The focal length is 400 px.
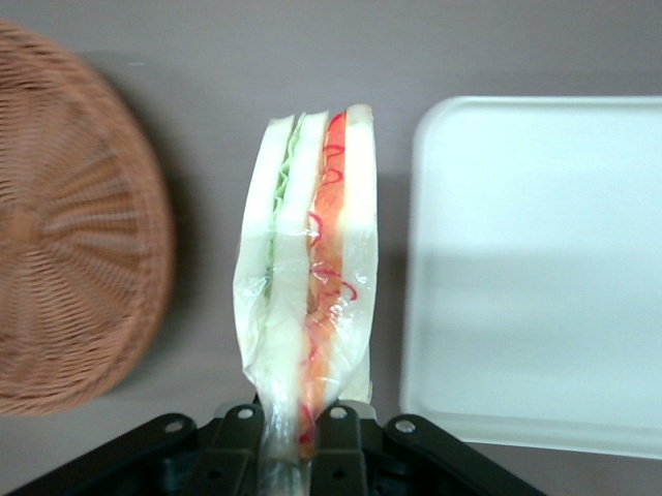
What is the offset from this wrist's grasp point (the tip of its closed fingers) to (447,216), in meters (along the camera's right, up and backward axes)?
(0.097, 0.080, -0.138)

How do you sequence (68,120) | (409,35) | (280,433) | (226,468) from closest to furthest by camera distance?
(226,468), (280,433), (409,35), (68,120)

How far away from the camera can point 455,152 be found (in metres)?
0.293

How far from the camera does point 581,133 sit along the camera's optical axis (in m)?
0.280

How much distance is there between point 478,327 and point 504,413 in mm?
78

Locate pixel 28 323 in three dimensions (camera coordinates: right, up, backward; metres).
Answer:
(-0.267, -0.062, -0.348)

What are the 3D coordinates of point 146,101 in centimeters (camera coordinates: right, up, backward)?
(-14.7, 11.9, -31.3)

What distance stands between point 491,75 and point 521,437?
0.281 m

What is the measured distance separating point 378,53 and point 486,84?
81mm

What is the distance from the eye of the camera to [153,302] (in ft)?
0.914

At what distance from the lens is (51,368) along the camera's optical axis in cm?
33.8

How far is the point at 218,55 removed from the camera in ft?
0.991

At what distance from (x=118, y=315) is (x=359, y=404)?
0.277 meters

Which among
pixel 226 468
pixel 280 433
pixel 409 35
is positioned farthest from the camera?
pixel 409 35

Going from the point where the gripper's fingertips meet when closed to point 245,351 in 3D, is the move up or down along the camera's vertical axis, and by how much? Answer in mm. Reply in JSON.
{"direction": "up", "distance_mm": 23}

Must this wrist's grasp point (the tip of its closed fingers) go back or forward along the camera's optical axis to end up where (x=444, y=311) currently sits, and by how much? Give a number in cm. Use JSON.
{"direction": "forward", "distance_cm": 15.1}

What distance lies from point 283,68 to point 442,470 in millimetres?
286

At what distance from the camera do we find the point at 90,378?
312 mm

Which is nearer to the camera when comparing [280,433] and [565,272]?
[280,433]

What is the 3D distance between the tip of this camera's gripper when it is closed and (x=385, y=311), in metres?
0.169

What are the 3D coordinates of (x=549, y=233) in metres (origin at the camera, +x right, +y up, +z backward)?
(0.159, 0.015, -0.294)

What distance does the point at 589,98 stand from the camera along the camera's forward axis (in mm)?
277

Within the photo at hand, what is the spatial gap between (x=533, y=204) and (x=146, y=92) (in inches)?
12.08

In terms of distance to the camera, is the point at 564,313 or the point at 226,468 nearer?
the point at 226,468

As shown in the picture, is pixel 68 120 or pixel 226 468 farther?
pixel 68 120

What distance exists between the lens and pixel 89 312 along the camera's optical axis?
337mm

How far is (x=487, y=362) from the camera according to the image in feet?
1.042
